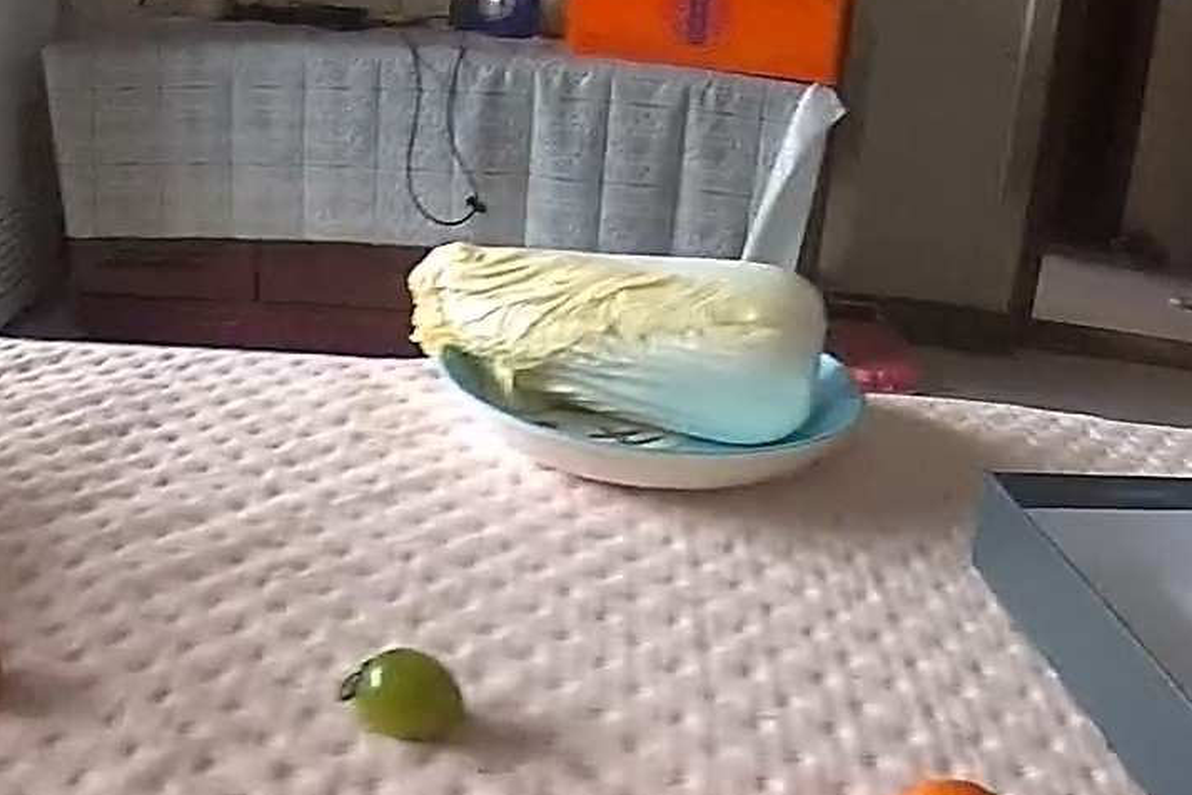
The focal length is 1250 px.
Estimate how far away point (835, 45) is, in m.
1.71
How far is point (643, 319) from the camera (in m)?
0.55
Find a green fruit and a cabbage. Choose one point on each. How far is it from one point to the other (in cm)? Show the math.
Green fruit: pixel (411, 693), depth ≈ 36.5 cm
Cabbage: pixel (628, 334), depth ≈ 55.2 cm
Offset across the image ≈ 15.3 cm
Depth offset = 55.2 - 36.5 = 18.7 cm
Total distance = √(offset across the image² + depth offset²) = √(15.3² + 18.7²) = 24.2 cm
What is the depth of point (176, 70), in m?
1.72
